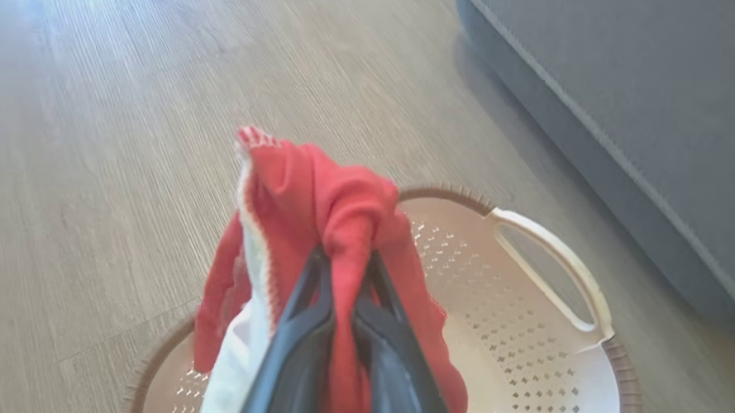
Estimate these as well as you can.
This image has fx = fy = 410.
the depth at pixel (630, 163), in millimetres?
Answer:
360 millimetres.
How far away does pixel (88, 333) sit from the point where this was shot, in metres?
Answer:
0.385 metres.
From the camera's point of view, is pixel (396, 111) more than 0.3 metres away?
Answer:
Yep.
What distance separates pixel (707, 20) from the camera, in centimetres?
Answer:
27.1 centimetres.
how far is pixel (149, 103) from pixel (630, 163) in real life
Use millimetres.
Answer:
547 millimetres.
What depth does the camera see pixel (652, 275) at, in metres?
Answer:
0.476 metres.
